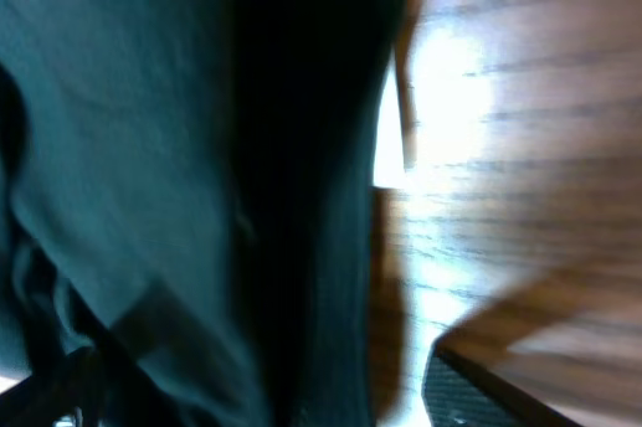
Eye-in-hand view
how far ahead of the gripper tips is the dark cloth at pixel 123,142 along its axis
About 16 mm
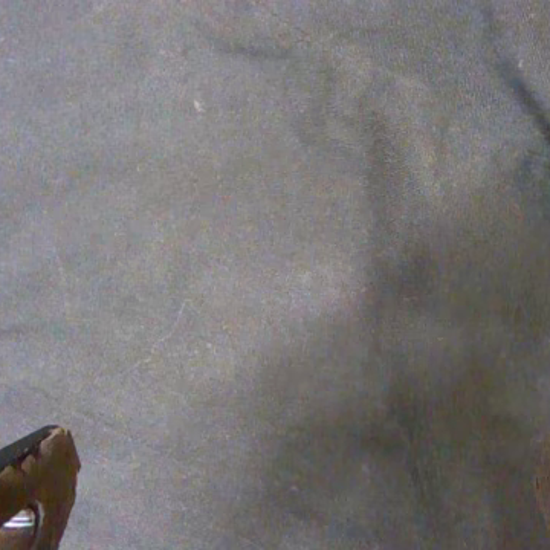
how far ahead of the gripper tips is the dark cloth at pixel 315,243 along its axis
About 89 mm
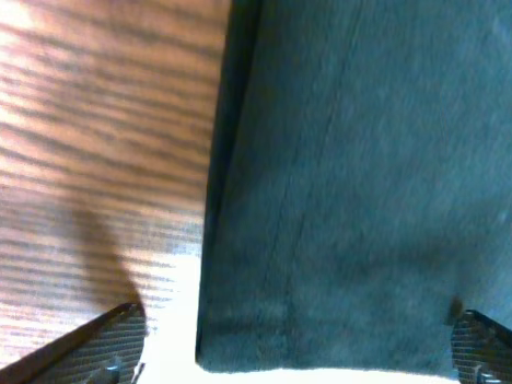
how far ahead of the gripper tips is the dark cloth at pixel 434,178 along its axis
About 12 mm
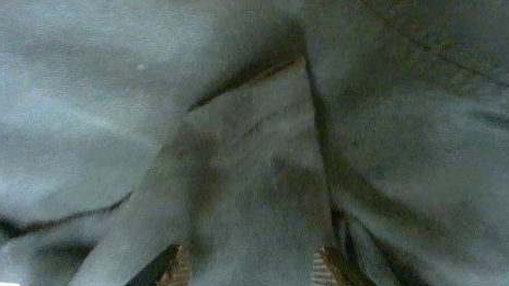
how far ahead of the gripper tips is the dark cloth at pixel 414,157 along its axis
About 35 mm
